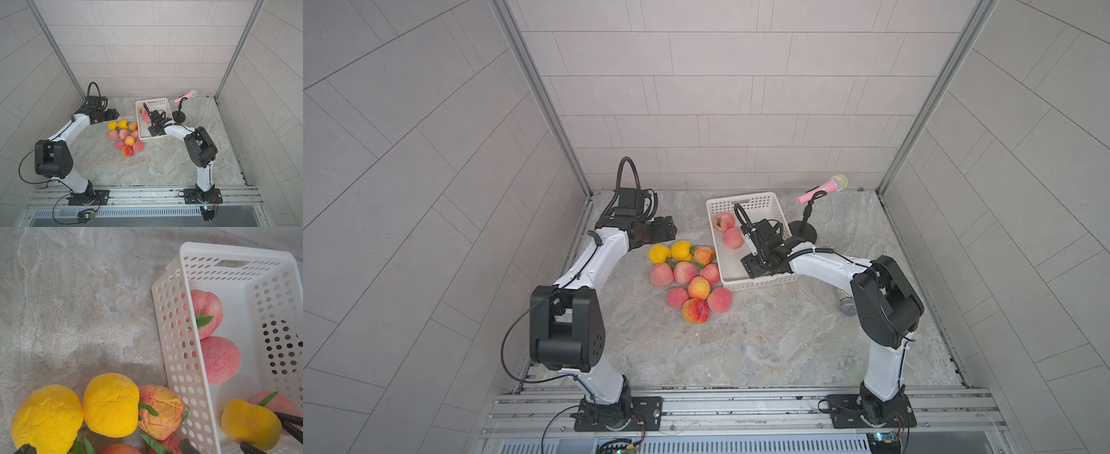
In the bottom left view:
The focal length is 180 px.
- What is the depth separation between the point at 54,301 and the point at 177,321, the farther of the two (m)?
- Roughly 0.042 metres.
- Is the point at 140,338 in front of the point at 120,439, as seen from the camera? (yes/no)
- No.
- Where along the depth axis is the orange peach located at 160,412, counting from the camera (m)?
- It's 0.221 metres away.
